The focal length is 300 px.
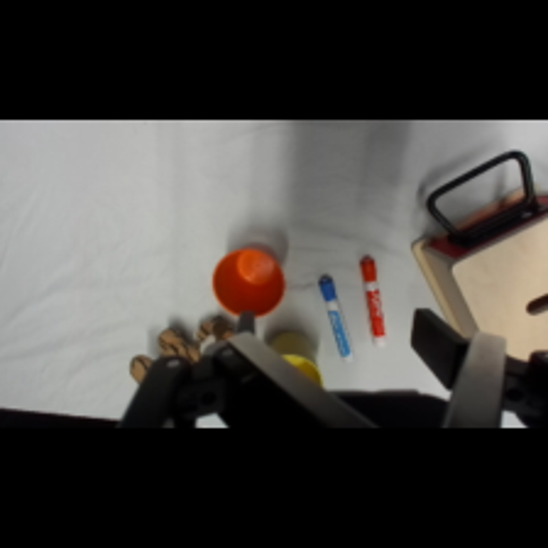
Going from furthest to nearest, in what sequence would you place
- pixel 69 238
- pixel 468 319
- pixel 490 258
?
pixel 69 238
pixel 468 319
pixel 490 258

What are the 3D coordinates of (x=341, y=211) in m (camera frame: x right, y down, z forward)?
(0.082, -0.082, 0.366)

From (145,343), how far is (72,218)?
19.3 cm

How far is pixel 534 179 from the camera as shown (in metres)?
0.35

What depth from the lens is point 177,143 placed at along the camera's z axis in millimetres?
354

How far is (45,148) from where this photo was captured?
0.36 metres

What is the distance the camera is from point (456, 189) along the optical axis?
1.156ft

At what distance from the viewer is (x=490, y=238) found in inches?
11.81

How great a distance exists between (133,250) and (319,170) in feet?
0.85

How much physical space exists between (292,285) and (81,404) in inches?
14.96

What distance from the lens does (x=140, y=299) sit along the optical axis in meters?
0.41

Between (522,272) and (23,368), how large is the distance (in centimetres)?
64.8

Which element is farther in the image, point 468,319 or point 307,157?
point 307,157

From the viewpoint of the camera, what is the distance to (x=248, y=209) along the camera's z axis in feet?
1.21

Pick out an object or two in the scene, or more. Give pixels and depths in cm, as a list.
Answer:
- drawer (502, 275): 27.2 cm
- black loop handle (480, 196): 35.3 cm

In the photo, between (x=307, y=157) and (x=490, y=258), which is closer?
(x=490, y=258)

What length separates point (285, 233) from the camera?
376mm

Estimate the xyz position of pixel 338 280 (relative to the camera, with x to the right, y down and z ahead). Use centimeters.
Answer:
(8.4, 0.3, 38.8)
